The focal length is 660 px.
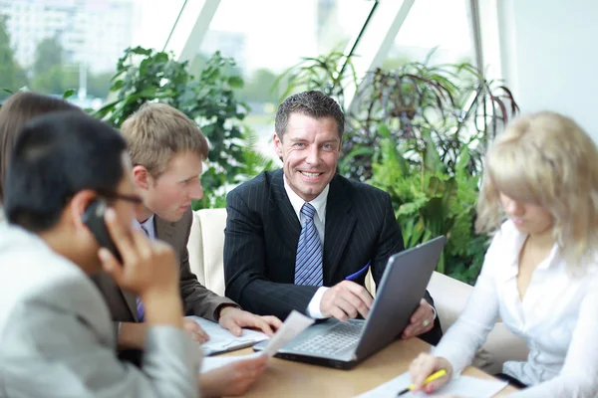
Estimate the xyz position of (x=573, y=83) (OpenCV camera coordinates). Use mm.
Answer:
(2210, -935, 5336)

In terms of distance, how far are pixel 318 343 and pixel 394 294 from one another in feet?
0.95

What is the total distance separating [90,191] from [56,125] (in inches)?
4.8

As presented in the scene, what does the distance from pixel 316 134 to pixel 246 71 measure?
8.65ft

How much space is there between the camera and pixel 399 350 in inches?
69.2

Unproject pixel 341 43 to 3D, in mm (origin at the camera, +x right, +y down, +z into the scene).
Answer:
(299, -1101, 4680)

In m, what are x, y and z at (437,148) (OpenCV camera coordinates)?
(0.89, -0.32, 4.28)

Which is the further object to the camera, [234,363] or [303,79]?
[303,79]

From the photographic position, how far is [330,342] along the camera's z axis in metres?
1.75

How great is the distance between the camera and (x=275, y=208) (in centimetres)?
244

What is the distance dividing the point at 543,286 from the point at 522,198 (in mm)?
288

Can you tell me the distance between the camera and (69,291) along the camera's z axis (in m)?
1.02

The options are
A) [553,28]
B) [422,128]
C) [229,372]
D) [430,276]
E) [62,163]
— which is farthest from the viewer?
[553,28]

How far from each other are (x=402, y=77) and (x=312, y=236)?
7.01 feet

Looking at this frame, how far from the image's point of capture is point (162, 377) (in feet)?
3.56

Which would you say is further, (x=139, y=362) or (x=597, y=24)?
(x=597, y=24)

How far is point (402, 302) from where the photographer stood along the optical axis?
66.1 inches

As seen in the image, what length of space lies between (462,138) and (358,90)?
85 cm

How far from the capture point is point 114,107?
3695 mm

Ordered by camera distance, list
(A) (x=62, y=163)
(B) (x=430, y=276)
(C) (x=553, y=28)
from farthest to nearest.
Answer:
(C) (x=553, y=28) > (B) (x=430, y=276) > (A) (x=62, y=163)

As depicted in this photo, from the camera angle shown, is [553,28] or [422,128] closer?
[422,128]

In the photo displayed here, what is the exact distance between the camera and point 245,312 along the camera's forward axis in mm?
1934

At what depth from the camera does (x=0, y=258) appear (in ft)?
3.51
